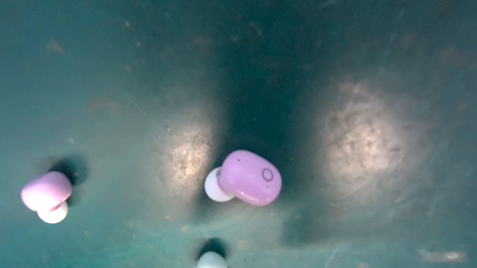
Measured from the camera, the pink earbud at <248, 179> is 0.081 metres away.
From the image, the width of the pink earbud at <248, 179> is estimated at 0.016 metres.
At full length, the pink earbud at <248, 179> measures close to 0.026 metres.
